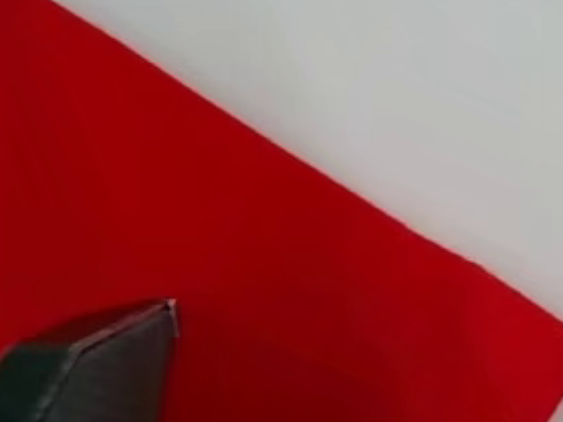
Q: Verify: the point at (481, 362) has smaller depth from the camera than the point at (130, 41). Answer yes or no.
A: Yes
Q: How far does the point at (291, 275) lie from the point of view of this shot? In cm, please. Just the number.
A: 10.6
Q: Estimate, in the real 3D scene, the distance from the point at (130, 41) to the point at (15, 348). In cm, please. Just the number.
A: 6.8
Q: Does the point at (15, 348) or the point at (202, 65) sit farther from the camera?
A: point at (202, 65)
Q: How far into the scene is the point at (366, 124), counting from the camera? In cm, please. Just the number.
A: 11.5
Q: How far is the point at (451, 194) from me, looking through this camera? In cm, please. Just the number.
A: 10.8
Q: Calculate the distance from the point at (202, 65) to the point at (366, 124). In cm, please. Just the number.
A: 2.7
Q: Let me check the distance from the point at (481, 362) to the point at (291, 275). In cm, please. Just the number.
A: 2.8
